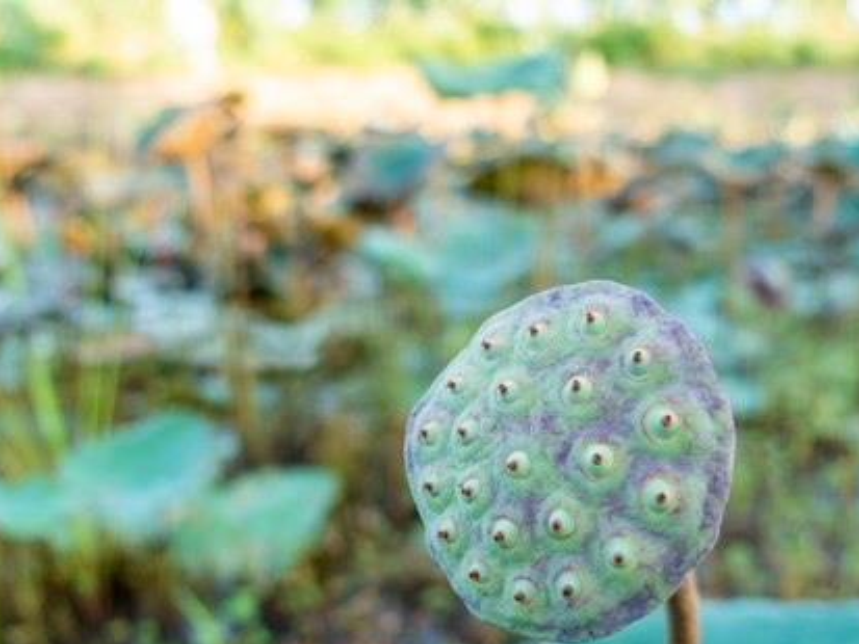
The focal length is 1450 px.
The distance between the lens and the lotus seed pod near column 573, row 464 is 397 millimeters.
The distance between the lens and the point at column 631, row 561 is 386 millimeters.
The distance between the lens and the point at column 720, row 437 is 393 millimeters.
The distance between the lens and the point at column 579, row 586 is 388 millimeters.
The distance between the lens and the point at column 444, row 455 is 415 millimeters.
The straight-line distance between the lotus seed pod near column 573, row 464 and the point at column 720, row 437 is 41 millimeters.
